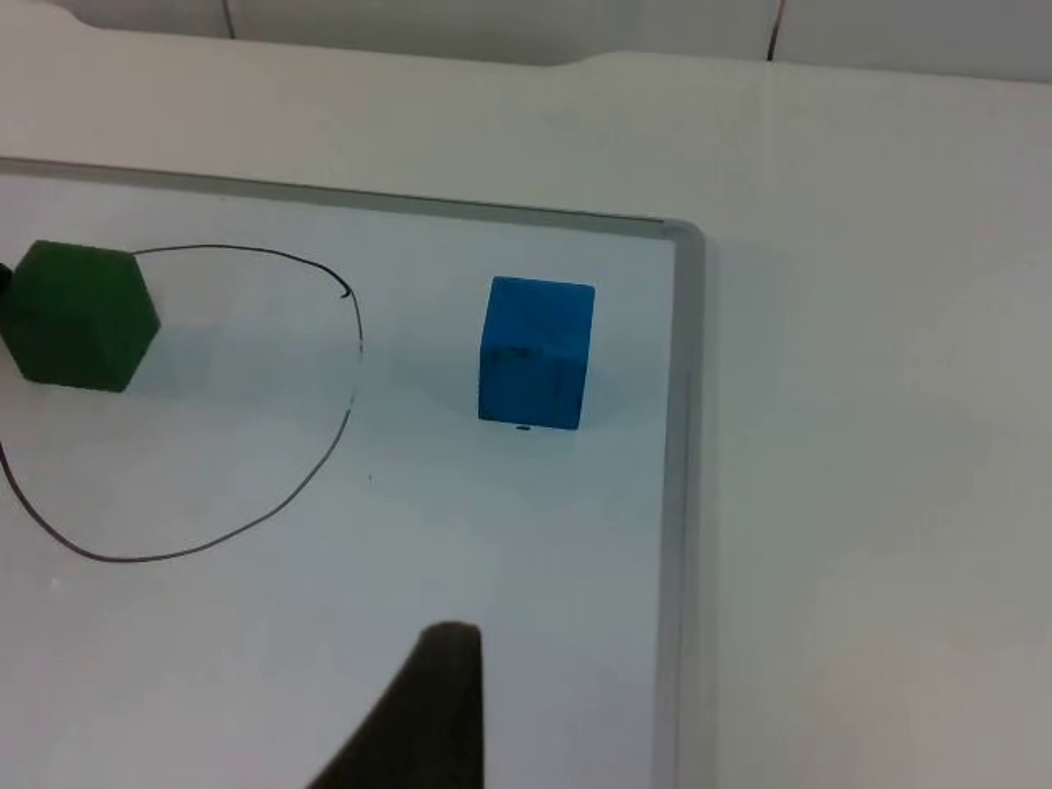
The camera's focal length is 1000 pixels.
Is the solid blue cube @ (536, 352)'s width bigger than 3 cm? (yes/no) yes
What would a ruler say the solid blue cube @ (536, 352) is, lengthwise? Tip to tip, the solid blue cube @ (536, 352) measures about 7.1 cm.
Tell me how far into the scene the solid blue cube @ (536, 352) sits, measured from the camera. The solid blue cube @ (536, 352) lies at roughly 44.5 cm from the camera.
